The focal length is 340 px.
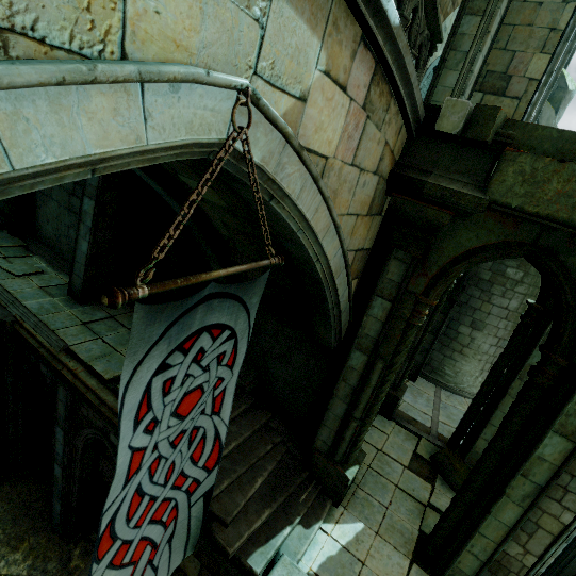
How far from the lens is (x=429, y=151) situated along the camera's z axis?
556cm

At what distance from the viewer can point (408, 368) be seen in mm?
10546

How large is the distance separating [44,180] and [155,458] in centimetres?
258

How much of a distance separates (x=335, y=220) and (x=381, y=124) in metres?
1.58

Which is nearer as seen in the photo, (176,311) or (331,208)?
(176,311)

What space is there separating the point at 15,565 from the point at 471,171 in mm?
13678

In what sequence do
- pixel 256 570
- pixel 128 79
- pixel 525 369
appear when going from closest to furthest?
1. pixel 128 79
2. pixel 256 570
3. pixel 525 369

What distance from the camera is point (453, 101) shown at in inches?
197

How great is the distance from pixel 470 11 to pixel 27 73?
10328mm

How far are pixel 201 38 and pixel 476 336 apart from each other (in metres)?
14.1

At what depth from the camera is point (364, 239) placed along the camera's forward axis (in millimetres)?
6158

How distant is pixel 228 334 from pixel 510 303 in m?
12.9

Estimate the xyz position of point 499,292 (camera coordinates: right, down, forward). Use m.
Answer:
(8.02, 0.18, 12.53)

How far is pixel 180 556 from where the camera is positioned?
15.6ft

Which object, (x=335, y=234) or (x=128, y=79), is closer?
(x=128, y=79)

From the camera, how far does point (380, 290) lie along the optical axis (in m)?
6.31

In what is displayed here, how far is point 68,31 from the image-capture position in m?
1.62

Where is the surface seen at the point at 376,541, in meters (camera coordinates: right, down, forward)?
(1.90, 5.40, 7.04)

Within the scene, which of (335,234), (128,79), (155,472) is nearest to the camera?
(128,79)

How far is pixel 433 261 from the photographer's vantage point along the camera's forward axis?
578 cm

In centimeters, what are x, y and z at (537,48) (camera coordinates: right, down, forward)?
(799, -764, 1075)

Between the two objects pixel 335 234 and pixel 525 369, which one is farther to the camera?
pixel 525 369

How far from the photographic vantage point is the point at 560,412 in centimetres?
502
